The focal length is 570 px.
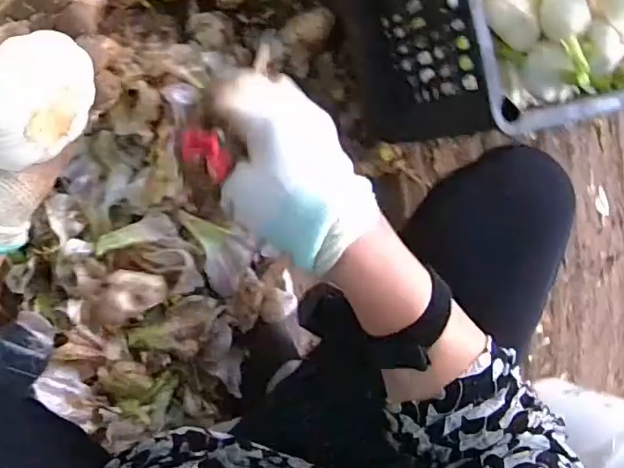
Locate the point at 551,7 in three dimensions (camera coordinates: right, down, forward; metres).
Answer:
(0.257, -0.202, 0.508)

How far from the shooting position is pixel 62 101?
21.6cm

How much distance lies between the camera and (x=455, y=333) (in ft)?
1.078

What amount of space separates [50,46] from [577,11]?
50.8 centimetres

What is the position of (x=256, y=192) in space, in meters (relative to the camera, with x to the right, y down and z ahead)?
(-0.029, -0.022, 0.295)

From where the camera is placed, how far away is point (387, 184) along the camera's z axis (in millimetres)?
668

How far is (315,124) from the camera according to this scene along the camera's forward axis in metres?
0.330

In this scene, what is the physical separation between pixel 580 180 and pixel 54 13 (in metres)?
0.727

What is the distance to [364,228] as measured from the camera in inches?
11.91

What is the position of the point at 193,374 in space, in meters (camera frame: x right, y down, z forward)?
(-0.119, 0.153, 0.594)

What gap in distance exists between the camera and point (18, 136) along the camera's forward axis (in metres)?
0.204

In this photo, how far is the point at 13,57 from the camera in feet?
0.642

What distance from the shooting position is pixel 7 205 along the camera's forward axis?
23.1 centimetres

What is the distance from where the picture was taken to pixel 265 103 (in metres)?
0.315
